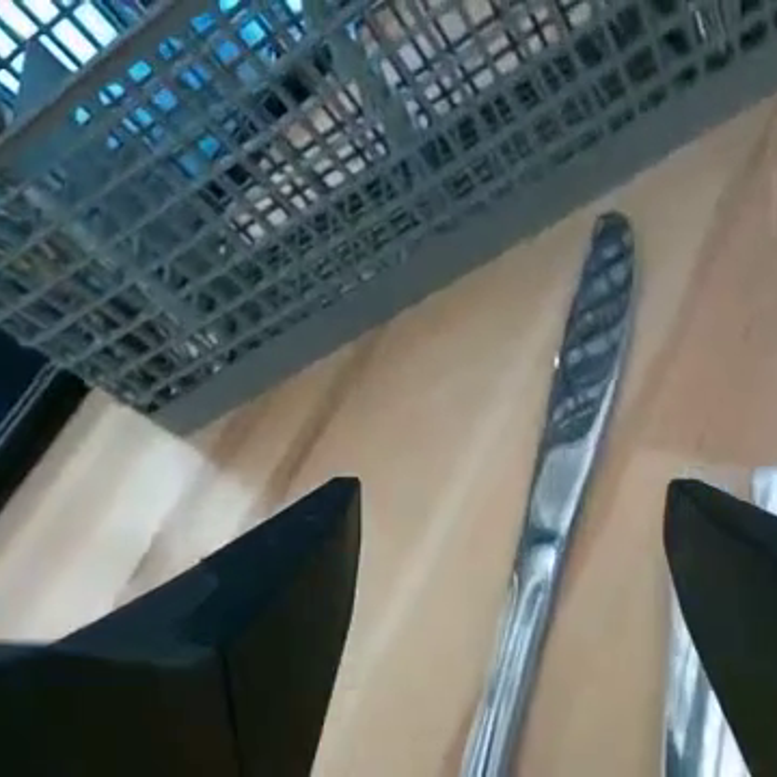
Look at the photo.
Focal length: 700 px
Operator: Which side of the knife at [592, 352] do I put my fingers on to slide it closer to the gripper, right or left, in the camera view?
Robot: right
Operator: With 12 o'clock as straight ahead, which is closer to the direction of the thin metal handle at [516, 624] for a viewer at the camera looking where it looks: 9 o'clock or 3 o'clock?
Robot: 3 o'clock
